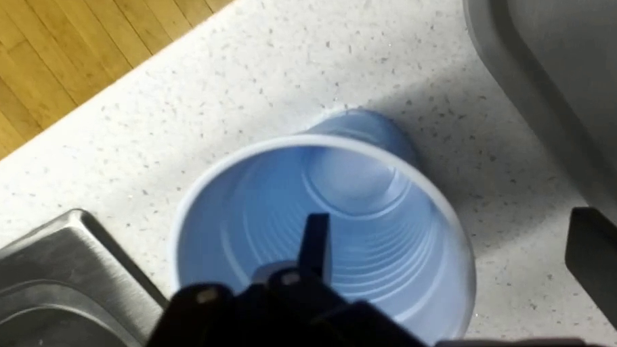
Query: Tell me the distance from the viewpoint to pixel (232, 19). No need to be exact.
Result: roughly 10 in
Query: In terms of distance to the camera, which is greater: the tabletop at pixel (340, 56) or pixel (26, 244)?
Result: pixel (26, 244)
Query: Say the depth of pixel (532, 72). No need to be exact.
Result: roughly 9 in
